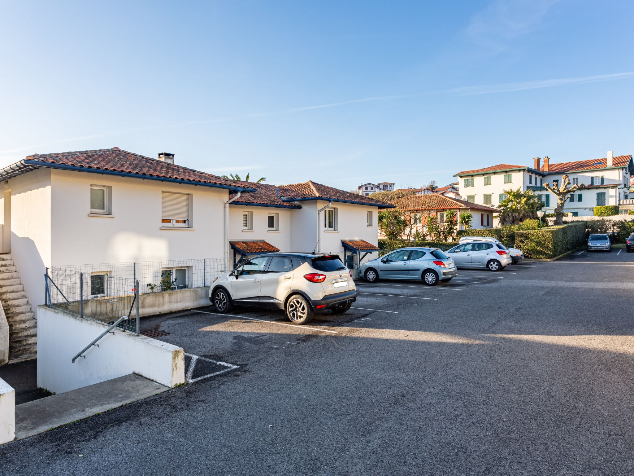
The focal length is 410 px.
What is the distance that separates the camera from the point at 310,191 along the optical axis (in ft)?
69.4

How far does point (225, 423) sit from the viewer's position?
4.36 meters

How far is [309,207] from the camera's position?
2062 cm

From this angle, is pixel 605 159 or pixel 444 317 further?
pixel 605 159

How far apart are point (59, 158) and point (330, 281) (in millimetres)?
8283

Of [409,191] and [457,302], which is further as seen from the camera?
[409,191]

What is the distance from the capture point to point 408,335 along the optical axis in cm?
801

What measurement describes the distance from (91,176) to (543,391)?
12143 mm

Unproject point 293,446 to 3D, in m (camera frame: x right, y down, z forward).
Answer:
(-0.22, 1.96, 3.83)

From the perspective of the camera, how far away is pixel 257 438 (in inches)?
157

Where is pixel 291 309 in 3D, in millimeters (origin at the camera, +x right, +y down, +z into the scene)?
(-592, 1642, 9320)

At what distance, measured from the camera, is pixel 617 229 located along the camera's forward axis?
44156mm

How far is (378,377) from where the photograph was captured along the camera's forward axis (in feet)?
18.5

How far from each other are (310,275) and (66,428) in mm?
5438

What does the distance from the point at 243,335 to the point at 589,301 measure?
32.9 feet

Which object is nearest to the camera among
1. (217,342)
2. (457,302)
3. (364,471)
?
(364,471)

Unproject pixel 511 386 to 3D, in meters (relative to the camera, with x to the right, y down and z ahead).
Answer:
(2.50, 1.91, 5.23)

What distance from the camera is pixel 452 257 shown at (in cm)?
2338

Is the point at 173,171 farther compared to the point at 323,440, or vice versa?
the point at 173,171

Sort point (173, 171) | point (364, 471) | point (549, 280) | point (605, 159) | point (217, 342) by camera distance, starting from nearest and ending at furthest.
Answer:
point (364, 471), point (217, 342), point (173, 171), point (549, 280), point (605, 159)

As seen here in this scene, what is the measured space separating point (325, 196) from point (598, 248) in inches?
1143

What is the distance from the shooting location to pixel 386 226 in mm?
33625

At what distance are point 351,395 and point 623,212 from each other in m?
61.9
